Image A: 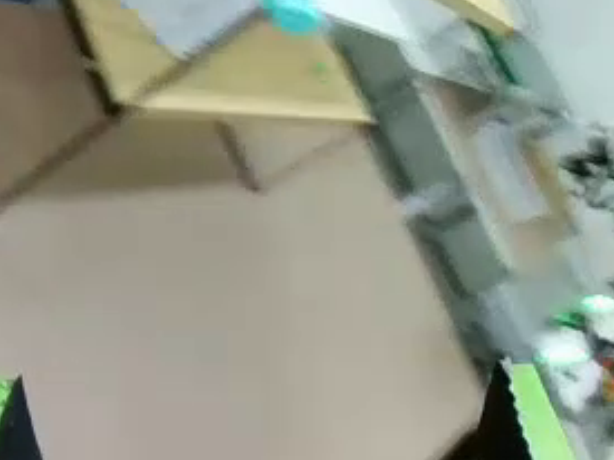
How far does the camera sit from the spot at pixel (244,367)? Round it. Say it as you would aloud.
seventy-five centimetres
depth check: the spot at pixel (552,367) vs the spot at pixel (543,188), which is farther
the spot at pixel (543,188)
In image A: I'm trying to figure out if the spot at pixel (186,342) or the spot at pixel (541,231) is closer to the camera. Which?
the spot at pixel (186,342)
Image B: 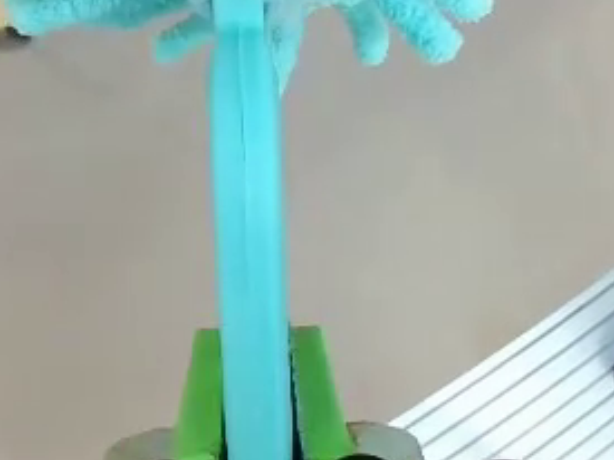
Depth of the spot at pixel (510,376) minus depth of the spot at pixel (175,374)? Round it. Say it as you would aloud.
twenty-six centimetres
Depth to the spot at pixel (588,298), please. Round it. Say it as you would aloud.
eighty-two centimetres
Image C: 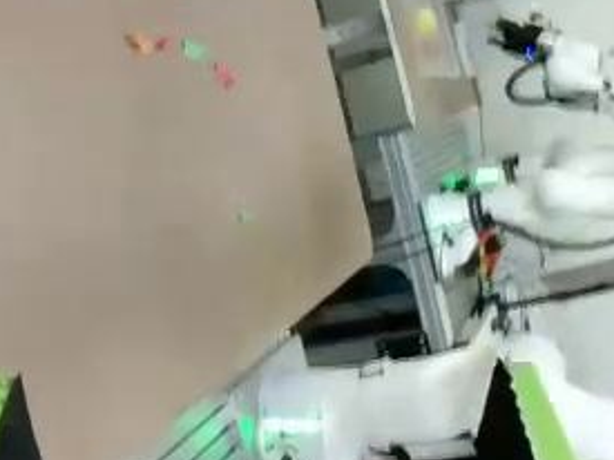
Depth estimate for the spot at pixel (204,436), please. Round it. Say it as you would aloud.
ninety-eight centimetres
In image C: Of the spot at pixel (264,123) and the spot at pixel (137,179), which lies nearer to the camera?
the spot at pixel (137,179)
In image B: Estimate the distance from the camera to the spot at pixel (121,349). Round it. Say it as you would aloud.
fifty-four centimetres
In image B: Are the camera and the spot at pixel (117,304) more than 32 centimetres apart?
yep
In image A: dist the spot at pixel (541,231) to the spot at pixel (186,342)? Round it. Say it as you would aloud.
one hundred eighty-eight centimetres
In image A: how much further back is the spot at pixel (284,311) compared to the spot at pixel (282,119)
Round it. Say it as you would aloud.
eighteen centimetres
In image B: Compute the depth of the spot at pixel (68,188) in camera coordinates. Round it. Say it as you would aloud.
fifty-one centimetres
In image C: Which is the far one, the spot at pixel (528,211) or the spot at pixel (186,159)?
the spot at pixel (528,211)
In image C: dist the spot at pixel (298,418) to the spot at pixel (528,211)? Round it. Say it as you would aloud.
one hundred thirty centimetres
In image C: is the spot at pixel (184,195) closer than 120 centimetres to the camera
yep
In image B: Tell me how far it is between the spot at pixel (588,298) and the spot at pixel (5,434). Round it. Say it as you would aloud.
fifty-nine centimetres
